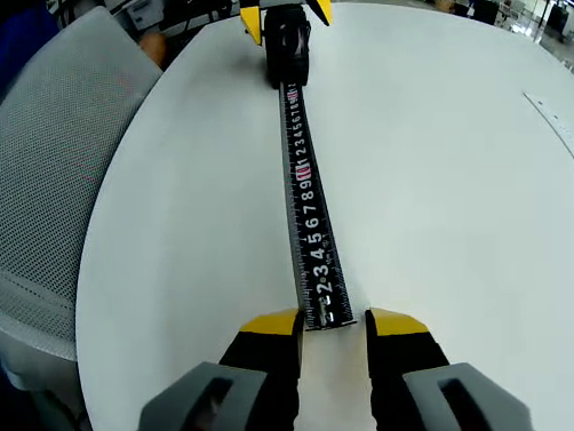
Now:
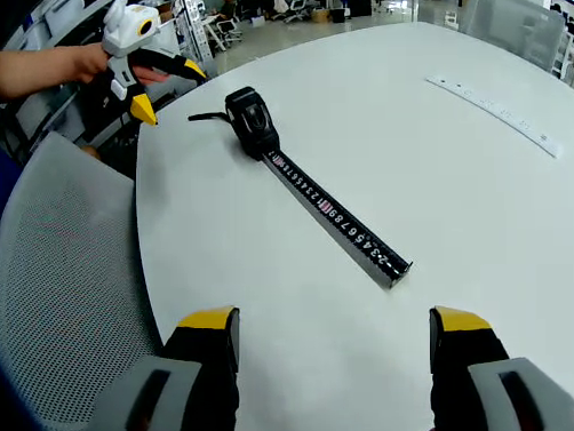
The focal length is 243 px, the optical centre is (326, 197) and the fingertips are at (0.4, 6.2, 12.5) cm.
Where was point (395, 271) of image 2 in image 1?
[328, 315]
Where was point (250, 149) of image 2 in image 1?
[272, 71]
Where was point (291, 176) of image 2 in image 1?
[292, 117]
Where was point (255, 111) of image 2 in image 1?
[286, 28]
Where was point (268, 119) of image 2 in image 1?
[302, 44]
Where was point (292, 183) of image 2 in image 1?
[287, 126]
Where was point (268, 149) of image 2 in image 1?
[291, 78]
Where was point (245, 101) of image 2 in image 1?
[285, 16]
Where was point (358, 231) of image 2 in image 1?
[319, 226]
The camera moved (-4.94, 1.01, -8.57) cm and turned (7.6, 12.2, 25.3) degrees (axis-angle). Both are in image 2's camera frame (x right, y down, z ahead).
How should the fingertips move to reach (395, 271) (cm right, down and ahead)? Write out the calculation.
Match in image 1: (328, 315)
Lens distortion: small
With the camera's turn undone = (328, 315) rotated by (-7.6, -12.2, -25.3) degrees = (337, 355)
Disparity in y = 355 - 271 = 84 px
Pixels from centre = 355 - 197 = 158 px
Depth = (focal length × move down - pixels from centre × move ahead) / disparity = (243 × 1.01 - 158 × (-8.57)) / 84 = (245.43 - (-1354.06)) / 84 = 1599.49 / 84 = 19.0 cm
Right of the camera ≈ 5.7 cm
Down from the camera ≈ 6.2 cm
Offset = (right, down, depth) - fingertips = (5.7, 6.2, 19.0) - (0.4, 6.2, 12.5) = (5.3, 0.0, 6.5) cm
Between the fingers? no
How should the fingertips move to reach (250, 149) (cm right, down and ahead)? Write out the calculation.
Match in image 1: (272, 71)
Lens distortion: too large to triangulate
Depth ≈ 30.7 cm
Right of the camera ≈ -10.1 cm
Down from the camera ≈ -6.4 cm
Offset = (right, down, depth) - fingertips = (-10.1, -6.4, 30.7) - (0.4, 6.2, 12.5) = (-10.5, -12.6, 18.2) cm
Between the fingers? no
